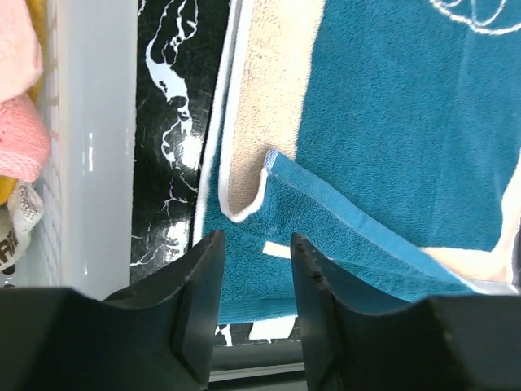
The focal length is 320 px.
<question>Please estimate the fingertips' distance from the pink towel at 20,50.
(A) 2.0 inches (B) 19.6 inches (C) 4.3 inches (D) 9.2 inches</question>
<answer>C</answer>
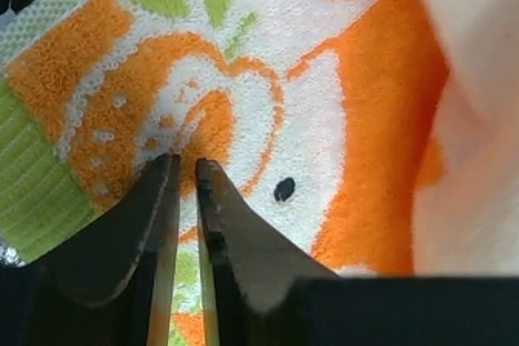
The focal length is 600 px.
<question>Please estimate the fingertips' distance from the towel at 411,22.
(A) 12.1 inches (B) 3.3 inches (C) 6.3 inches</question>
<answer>B</answer>
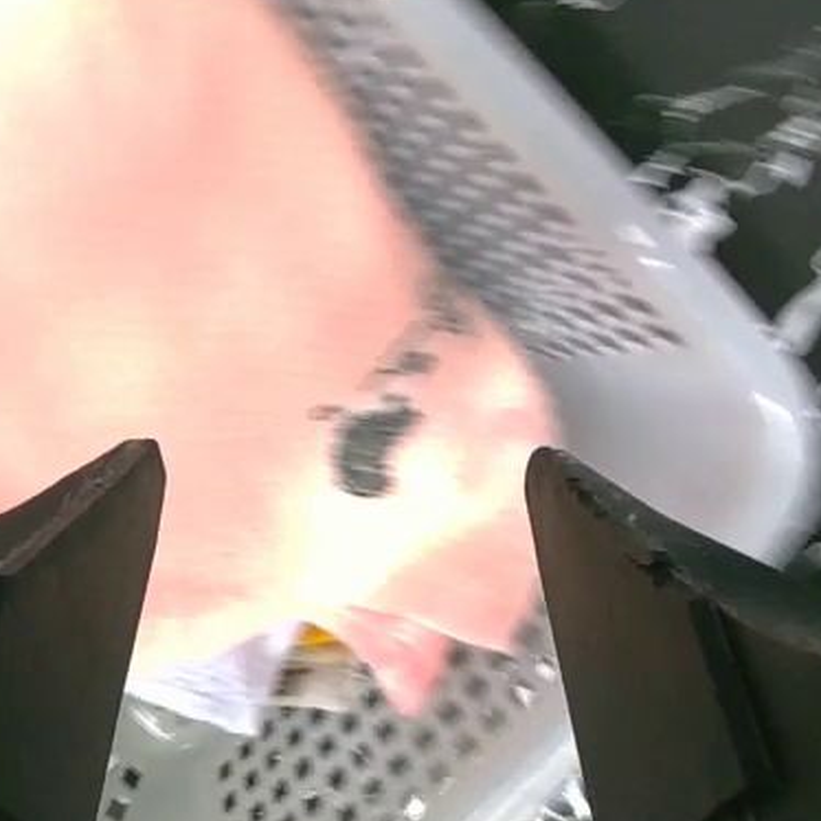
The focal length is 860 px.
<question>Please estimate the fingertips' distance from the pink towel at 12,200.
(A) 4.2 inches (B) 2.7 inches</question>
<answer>A</answer>
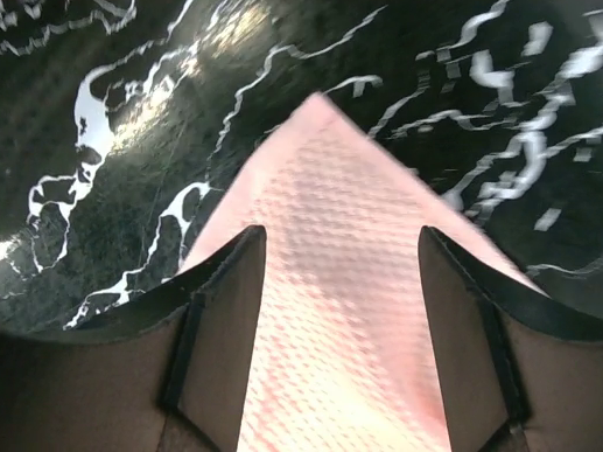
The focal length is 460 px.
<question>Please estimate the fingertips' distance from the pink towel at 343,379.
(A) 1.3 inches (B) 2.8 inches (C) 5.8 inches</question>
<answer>B</answer>
